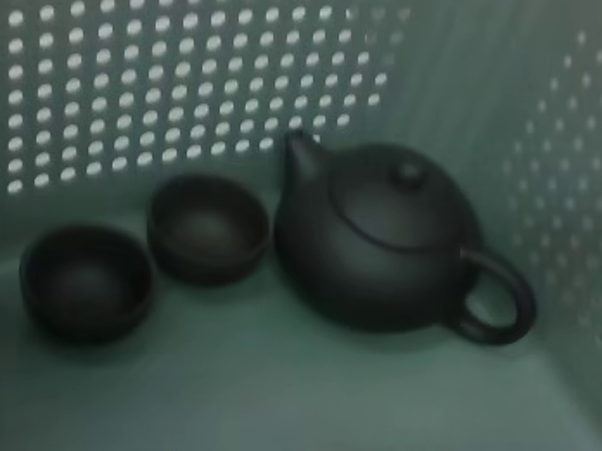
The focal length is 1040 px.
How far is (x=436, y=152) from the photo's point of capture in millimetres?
460

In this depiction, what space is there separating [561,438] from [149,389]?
0.16 meters

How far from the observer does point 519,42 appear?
0.41 m

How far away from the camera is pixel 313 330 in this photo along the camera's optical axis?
0.42 m

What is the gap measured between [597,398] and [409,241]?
0.10m

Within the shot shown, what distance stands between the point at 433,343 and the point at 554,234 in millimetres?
64

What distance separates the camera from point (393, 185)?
41.0 centimetres

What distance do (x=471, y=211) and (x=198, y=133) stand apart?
0.377ft

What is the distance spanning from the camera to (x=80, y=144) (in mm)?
384

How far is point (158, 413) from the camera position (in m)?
0.38

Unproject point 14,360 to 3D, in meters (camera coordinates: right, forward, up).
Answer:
(-0.105, 0.378, -0.049)

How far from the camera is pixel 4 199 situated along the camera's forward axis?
38.5cm

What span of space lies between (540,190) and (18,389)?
21.5 centimetres

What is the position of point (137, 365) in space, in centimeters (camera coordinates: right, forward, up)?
(-6.1, 38.9, -5.3)

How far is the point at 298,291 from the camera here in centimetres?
42.4

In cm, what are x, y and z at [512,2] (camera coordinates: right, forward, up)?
(7.9, 40.5, 8.3)

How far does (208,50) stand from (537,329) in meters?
0.18

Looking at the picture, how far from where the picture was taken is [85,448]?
362 millimetres
